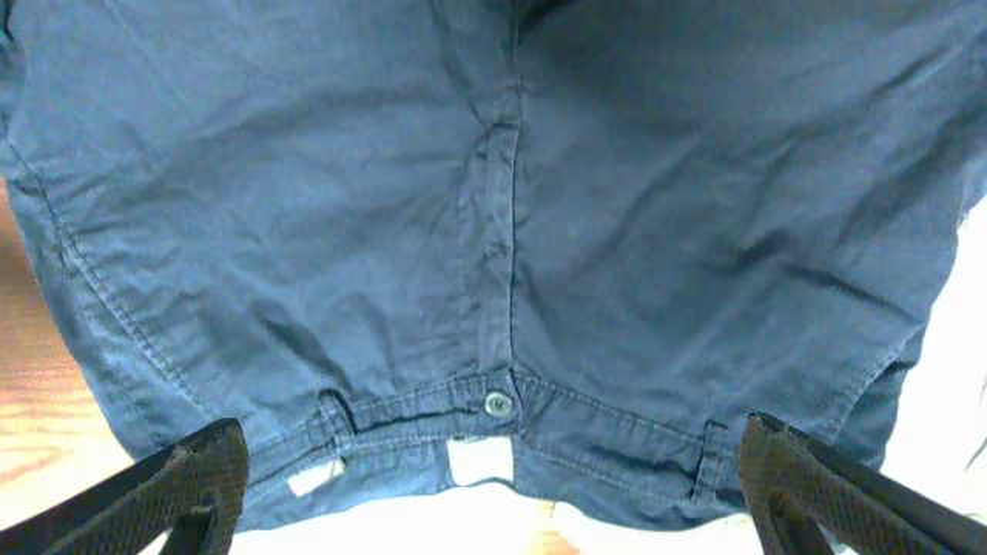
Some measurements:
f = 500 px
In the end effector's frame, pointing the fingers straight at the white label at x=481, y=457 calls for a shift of 1 cm to the left and 15 cm down.
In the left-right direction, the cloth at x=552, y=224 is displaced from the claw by 3 cm to the right.
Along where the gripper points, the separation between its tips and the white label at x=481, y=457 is 15 cm.
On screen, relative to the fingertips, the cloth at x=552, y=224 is higher.
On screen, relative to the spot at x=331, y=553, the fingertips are higher.
